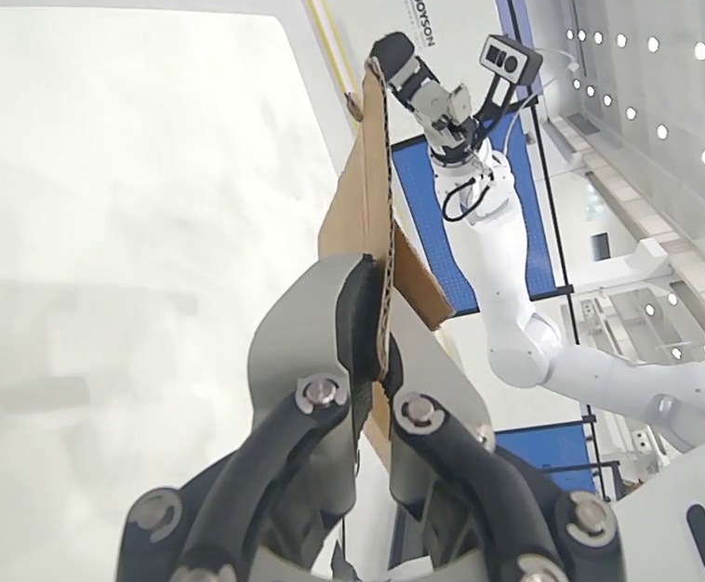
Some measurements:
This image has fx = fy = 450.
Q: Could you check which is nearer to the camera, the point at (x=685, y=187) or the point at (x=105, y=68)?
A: The point at (x=105, y=68)
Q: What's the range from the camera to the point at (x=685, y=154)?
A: 5.19 meters
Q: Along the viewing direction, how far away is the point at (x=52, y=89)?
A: 0.30 meters
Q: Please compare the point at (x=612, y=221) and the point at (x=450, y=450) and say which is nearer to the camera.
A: The point at (x=450, y=450)
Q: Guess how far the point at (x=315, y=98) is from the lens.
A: 2.50 meters
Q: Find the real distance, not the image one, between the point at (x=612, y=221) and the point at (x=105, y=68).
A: 6.76 meters
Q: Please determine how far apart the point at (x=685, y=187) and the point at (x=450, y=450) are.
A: 6.89 meters
